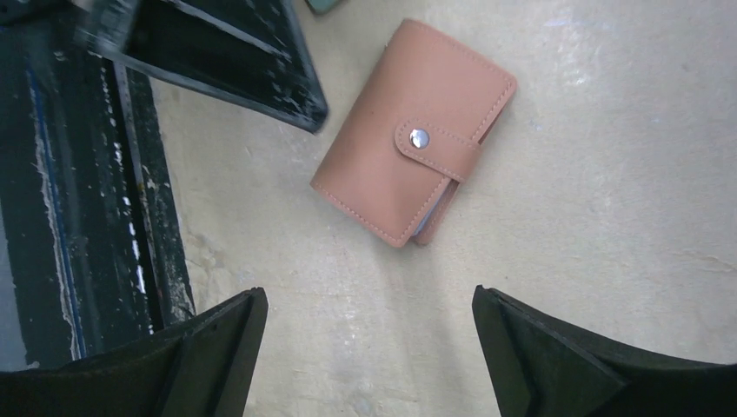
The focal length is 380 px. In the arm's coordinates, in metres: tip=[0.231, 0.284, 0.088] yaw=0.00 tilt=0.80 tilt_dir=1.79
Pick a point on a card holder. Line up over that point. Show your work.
Card holder: at (402, 155)
Where the gripper would land: (401, 252)
Offset right in the image ≈ 0.004 m
Offset up in the image ≈ 0.054 m
Image right, in the arm's axes = (cos(yaw), sin(yaw)) = (cos(0.00), sin(0.00)) = (1.000, 0.000)
Image up, in the arm's axes = (-sin(yaw), cos(yaw)) = (0.000, 1.000)
Move = offset right × image right + offset up × image up = 0.004 × (1.000, 0.000) + 0.054 × (0.000, 1.000) = (0.004, 0.054) m
Goal = tip + move = (0.231, 0.284) + (0.004, 0.054) = (0.235, 0.338) m
Length of the move = √(0.004² + 0.054²) = 0.054 m
Lined up before the move (within 0.02 m)? 0.054 ≥ 0.02, so no
